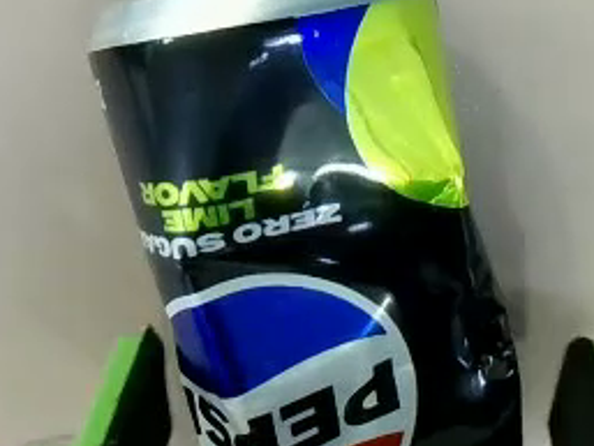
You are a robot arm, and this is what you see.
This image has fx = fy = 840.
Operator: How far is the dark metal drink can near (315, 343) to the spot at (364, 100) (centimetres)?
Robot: Approximately 3.2cm.
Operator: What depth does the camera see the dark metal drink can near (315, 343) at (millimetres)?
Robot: Approximately 110mm.
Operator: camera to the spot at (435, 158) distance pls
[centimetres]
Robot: Approximately 10.6cm.
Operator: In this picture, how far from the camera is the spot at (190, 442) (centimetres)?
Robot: Approximately 16.8cm.
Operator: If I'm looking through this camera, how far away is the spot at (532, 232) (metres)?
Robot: Approximately 0.158m.
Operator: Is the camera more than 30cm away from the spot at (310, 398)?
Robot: No.
